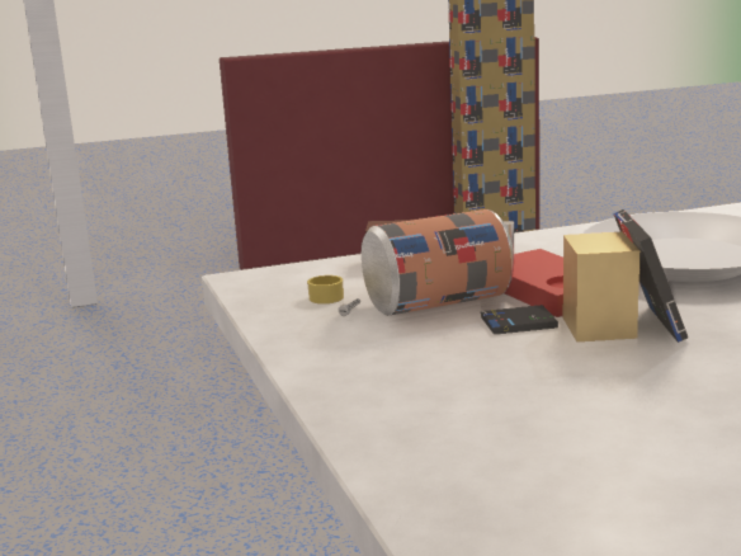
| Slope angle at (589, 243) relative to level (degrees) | 0 |
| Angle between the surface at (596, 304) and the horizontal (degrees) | 90 |
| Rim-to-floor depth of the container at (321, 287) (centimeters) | 1.4 |
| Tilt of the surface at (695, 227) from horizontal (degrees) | 31 |
